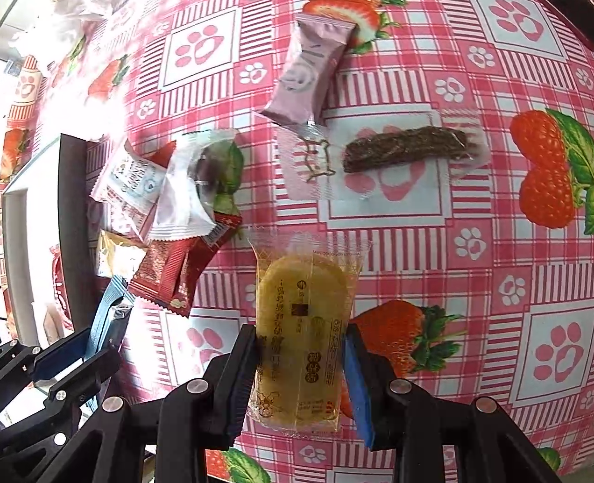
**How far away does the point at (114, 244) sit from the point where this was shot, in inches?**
9.7 inches

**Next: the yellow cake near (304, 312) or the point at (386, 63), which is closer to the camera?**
The yellow cake near (304, 312)

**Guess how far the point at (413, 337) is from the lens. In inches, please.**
7.5 inches

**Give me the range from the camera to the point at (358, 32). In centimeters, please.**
19.2 centimeters

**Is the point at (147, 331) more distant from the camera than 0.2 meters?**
Yes

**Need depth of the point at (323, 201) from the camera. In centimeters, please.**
20.5 centimeters

